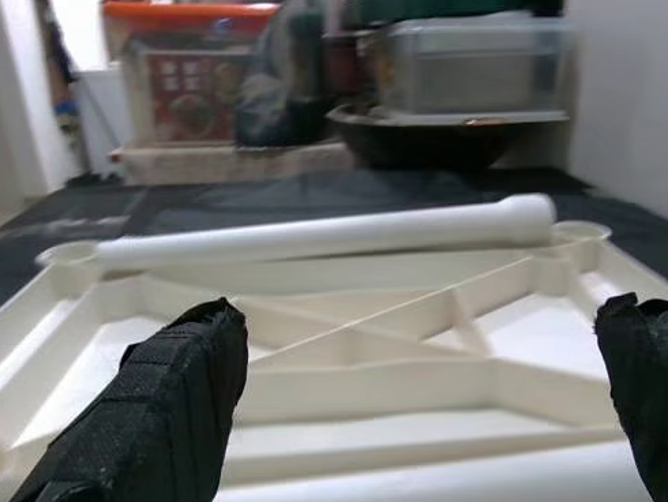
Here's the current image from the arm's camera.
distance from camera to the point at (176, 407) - 7.6 centimetres
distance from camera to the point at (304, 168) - 118.2 centimetres
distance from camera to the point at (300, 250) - 47.3 centimetres
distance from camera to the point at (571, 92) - 84.3 centimetres
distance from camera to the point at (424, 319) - 38.9 centimetres
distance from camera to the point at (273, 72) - 114.6 centimetres
